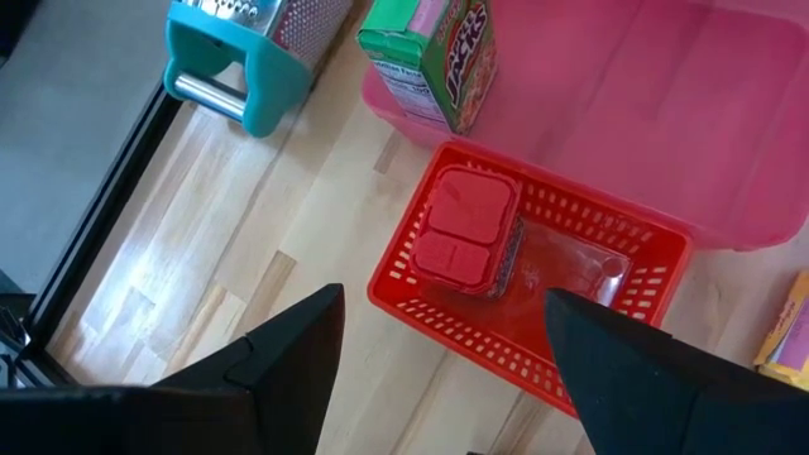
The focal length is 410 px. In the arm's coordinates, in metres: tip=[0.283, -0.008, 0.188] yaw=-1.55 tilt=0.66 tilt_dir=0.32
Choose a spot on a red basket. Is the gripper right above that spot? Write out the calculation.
Red basket: pixel (493, 330)
Spot straight below the gripper: (482, 329)
Offset right in the picture ≈ 0.008 m
Offset up in the picture ≈ 0.000 m
Picture right, in the arm's axes = (cos(yaw), sin(yaw)) = (cos(-1.55), sin(-1.55)) = (0.021, -1.000)
Picture up, in the arm's axes = (-sin(yaw), cos(yaw)) = (1.000, 0.021)
Move = offset right × picture right + offset up × picture up = 0.008 × (0.021, -1.000) + 0.000 × (1.000, 0.021) = (0.000, -0.008) m
Target = tip + move = (0.283, -0.008) + (0.000, -0.008) = (0.283, -0.016) m
Distance to move = √(0.000² + (-0.008)²) = 0.008 m
Lined up (within 0.02 m)? 0.008 < 0.02, so yes
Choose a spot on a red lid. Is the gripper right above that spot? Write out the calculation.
Red lid: pixel (470, 215)
Spot straight below the gripper: (482, 329)
Offset right in the picture ≈ 0.001 m
Offset up in the picture ≈ 0.056 m
Picture right, in the arm's axes = (cos(yaw), sin(yaw)) = (cos(-1.55), sin(-1.55)) = (0.021, -1.000)
Picture up, in the arm's axes = (-sin(yaw), cos(yaw)) = (1.000, 0.021)
Move = offset right × picture right + offset up × picture up = 0.001 × (0.021, -1.000) + 0.056 × (1.000, 0.021) = (0.056, 0.000) m
Target = tip + move = (0.283, -0.008) + (0.056, 0.000) = (0.339, -0.008) m
Distance to move = √(0.056² + 0.000²) = 0.056 m
Lined up (within 0.02 m)? 0.056 ≥ 0.02, so no
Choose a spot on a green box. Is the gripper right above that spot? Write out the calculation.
Green box: pixel (425, 38)
Spot straight below the gripper: (482, 329)
Offset right in the picture ≈ -0.014 m
Offset up in the picture ≈ 0.139 m
Picture right, in the arm's axes = (cos(yaw), sin(yaw)) = (cos(-1.55), sin(-1.55)) = (0.021, -1.000)
Picture up, in the arm's axes = (-sin(yaw), cos(yaw)) = (1.000, 0.021)
Move = offset right × picture right + offset up × picture up = -0.014 × (0.021, -1.000) + 0.139 × (1.000, 0.021) = (0.139, 0.017) m
Target = tip + move = (0.283, -0.008) + (0.139, 0.017) = (0.422, 0.009) m
Distance to move = √(0.139² + 0.017²) = 0.140 m
Lined up (within 0.02 m)? 0.140 ≥ 0.02, so no
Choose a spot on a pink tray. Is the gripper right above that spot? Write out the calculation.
Pink tray: pixel (647, 100)
Spot straight below the gripper: (482, 329)
Offset right in the picture ≈ 0.123 m
Offset up in the picture ≈ 0.154 m
Picture right, in the arm's axes = (cos(yaw), sin(yaw)) = (cos(-1.55), sin(-1.55)) = (0.021, -1.000)
Picture up, in the arm's axes = (-sin(yaw), cos(yaw)) = (1.000, 0.021)
Move = offset right × picture right + offset up × picture up = 0.123 × (0.021, -1.000) + 0.154 × (1.000, 0.021) = (0.157, -0.120) m
Target = tip + move = (0.283, -0.008) + (0.157, -0.120) = (0.440, -0.128) m
Distance to move = √(0.157² + (-0.120)²) = 0.198 m
Lined up (within 0.02 m)? 0.198 ≥ 0.02, so no
